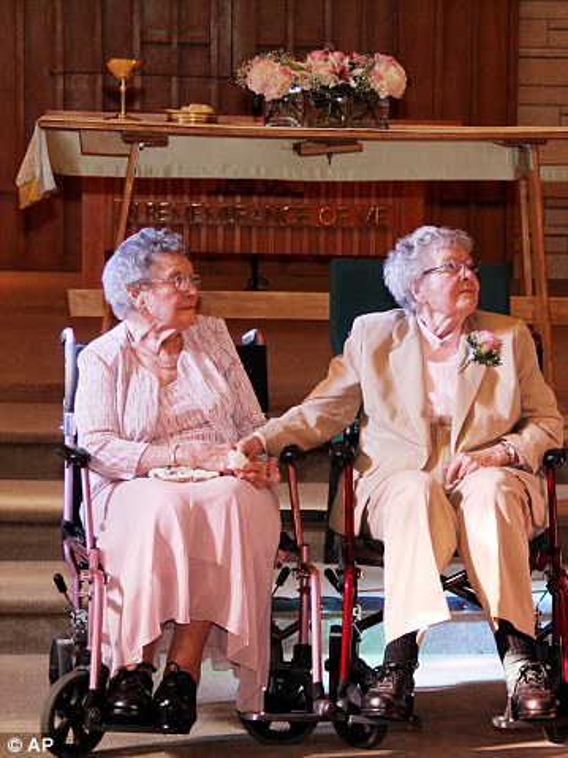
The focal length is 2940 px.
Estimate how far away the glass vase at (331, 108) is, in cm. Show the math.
Edge pixels: (304, 109), (351, 109)
True span: about 15.9 cm
Span in the image = 351 - 304 = 47 px
Depth = focal length * true span / span in the image = 2940 * 15.9 / 47 = 994.6 cm
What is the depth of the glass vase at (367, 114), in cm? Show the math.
Edge pixels: (350, 112), (390, 112)
True span: about 13.5 cm
Span in the image = 390 - 350 = 40 px
Depth = focal length * true span / span in the image = 2940 * 13.5 / 40 = 992.2 cm
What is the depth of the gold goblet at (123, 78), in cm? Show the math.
Edge pixels: (131, 58), (118, 119)
True span: about 22.9 cm
Span in the image = sqrt((131 - 118)^2 + (119 - 58)^2) = 62 px
Depth = focal length * true span / span in the image = 2940 * 22.9 / 62 = 1085.9 cm
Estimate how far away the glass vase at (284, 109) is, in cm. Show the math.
Edge pixels: (263, 109), (305, 109)
True span: about 14.4 cm
Span in the image = 305 - 263 = 42 px
Depth = focal length * true span / span in the image = 2940 * 14.4 / 42 = 1008.0 cm
